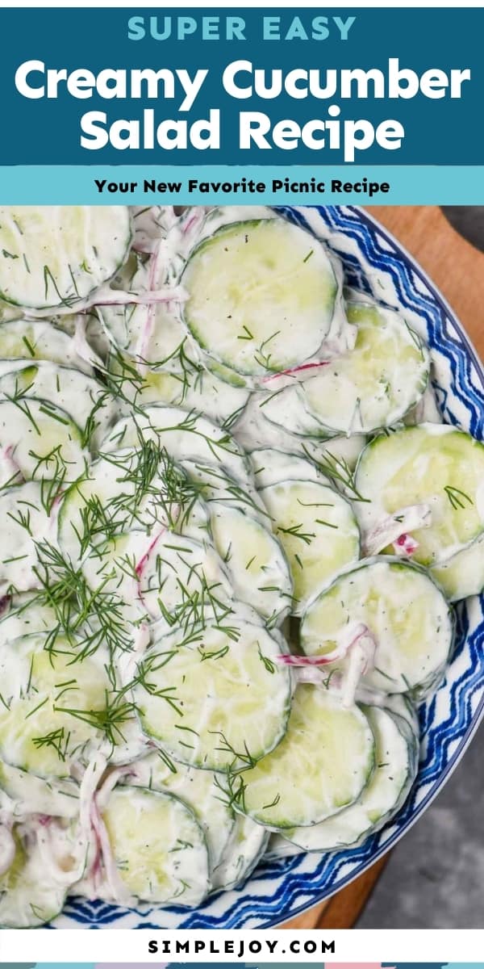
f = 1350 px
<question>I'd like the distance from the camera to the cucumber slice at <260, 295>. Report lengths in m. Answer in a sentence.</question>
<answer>The cucumber slice at <260, 295> has a depth from the camera of 0.384 metres.</answer>
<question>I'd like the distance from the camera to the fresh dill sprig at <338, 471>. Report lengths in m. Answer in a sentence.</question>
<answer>The fresh dill sprig at <338, 471> has a depth from the camera of 0.396 metres.</answer>
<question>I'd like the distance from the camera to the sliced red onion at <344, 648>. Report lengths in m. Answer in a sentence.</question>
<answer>The sliced red onion at <344, 648> has a depth from the camera of 0.384 metres.</answer>
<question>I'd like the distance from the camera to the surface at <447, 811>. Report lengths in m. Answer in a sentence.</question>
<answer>The surface at <447, 811> has a depth from the camera of 0.507 metres.</answer>
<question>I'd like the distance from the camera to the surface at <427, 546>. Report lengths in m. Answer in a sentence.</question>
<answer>The surface at <427, 546> has a depth from the camera of 0.391 metres.</answer>
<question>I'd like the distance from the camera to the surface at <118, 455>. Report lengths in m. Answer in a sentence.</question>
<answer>The surface at <118, 455> has a depth from the camera of 0.392 metres.</answer>
